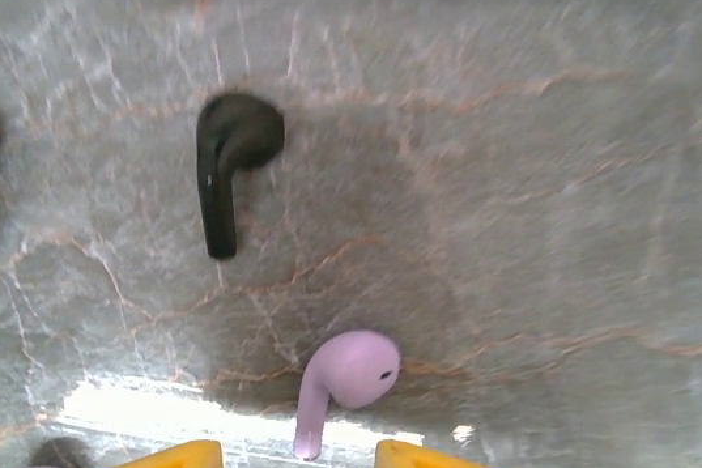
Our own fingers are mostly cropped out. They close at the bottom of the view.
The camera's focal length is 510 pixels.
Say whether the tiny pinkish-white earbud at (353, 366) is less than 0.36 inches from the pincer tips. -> No.
